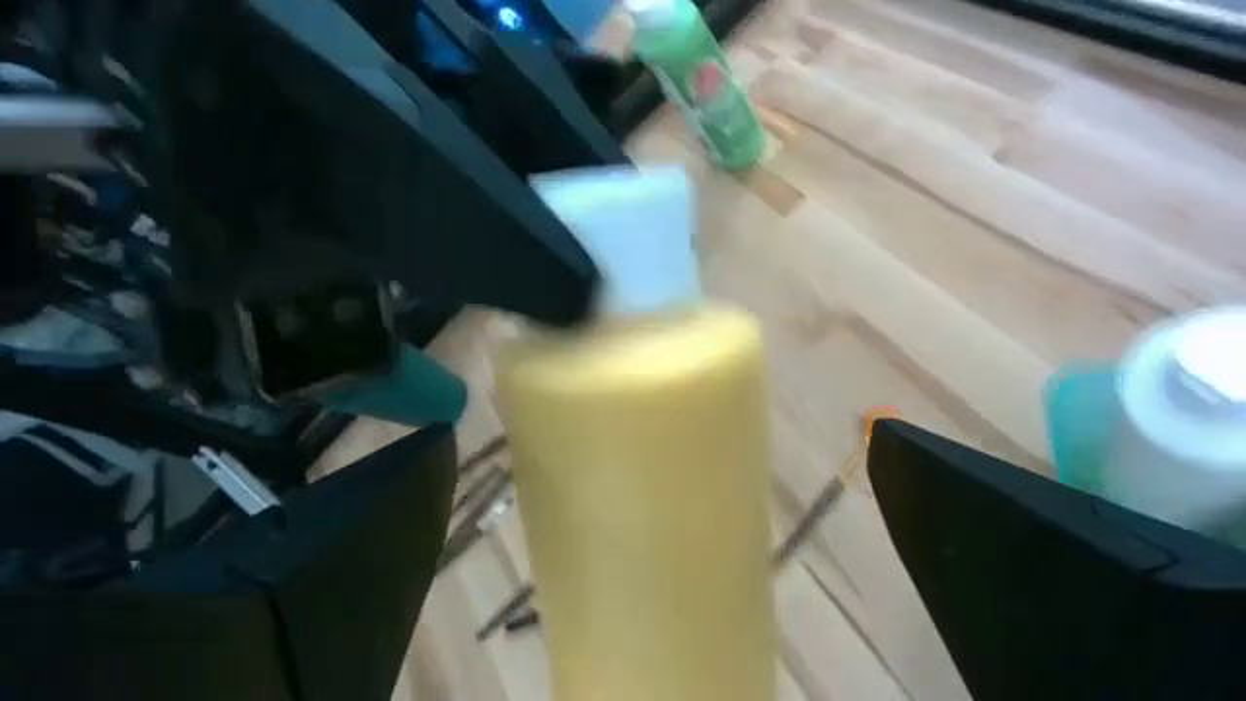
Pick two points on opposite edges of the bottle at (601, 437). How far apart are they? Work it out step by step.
Actual size ~ 4.4 cm
Endpoints: (510, 441), (767, 432)
Size in pixels = sqrt((767 - 510)**2 + (441 - 432)**2) = 257 px
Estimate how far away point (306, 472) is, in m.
0.679
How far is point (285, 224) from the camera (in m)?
0.119
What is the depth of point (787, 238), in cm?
46.9
